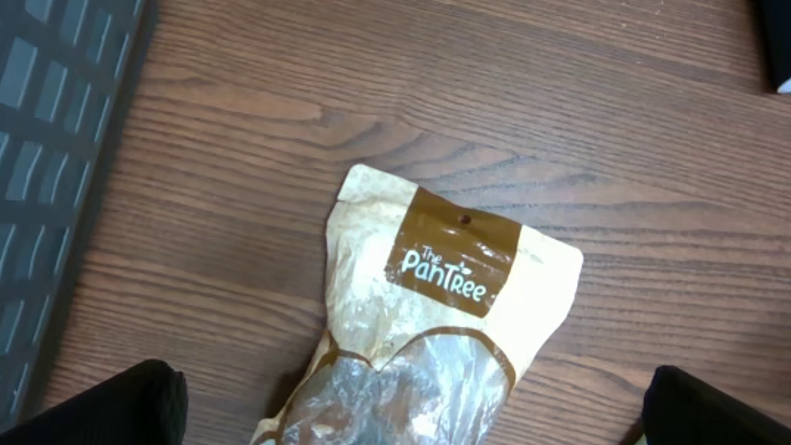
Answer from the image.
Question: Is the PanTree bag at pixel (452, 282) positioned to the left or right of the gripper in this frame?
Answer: The PanTree bag at pixel (452, 282)? right.

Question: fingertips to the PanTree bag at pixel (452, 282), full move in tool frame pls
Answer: Shift 2.7 cm right, 8.2 cm down and 16.1 cm forward.

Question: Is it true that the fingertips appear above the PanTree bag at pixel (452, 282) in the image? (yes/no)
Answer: No.

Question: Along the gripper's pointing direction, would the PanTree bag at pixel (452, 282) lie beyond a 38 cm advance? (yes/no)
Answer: No.

